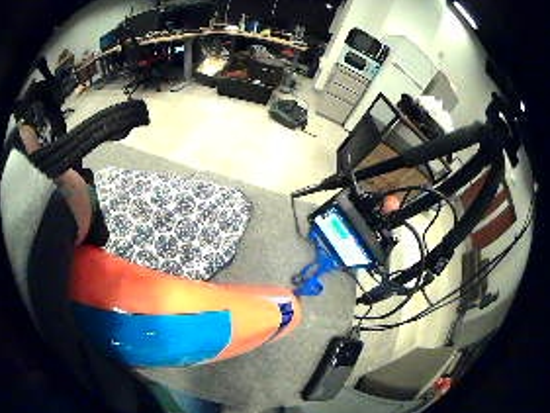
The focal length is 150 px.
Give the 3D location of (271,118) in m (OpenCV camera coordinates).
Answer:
(-0.032, -0.882, 1.324)

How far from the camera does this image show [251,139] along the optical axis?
114.2 centimetres

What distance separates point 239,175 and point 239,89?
1.07 m

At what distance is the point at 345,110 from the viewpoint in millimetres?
1408

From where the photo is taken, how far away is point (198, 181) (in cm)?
22.8

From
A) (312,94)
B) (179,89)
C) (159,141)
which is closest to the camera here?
(159,141)

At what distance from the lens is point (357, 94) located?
1.21 m

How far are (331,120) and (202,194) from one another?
193.6 cm

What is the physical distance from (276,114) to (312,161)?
579mm

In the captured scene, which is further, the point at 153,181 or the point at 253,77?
the point at 253,77

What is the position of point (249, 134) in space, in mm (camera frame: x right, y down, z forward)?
(-216, -624, 1168)

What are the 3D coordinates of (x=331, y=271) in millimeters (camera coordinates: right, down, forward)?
(108, 123, 260)

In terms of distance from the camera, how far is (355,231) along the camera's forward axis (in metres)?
0.20

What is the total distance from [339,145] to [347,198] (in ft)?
4.75

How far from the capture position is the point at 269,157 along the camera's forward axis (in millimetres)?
1102

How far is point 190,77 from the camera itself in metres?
1.35

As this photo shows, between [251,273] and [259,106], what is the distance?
1.66 metres

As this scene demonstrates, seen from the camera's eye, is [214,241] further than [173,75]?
No

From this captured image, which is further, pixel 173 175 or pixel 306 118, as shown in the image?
pixel 306 118

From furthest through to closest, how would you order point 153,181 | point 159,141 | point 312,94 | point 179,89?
point 312,94, point 179,89, point 159,141, point 153,181

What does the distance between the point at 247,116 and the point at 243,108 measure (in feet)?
0.52

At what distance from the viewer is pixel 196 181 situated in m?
0.23

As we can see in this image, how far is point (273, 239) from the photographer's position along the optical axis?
258 millimetres
